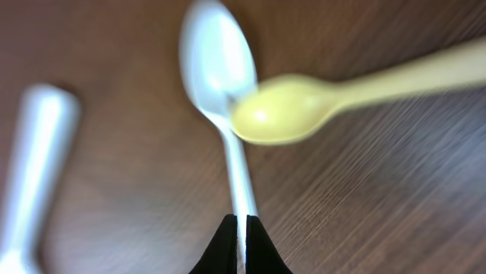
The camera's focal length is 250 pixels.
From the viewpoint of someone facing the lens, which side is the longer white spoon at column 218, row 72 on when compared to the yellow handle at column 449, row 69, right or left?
right
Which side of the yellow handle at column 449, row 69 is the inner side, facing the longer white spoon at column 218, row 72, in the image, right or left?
left
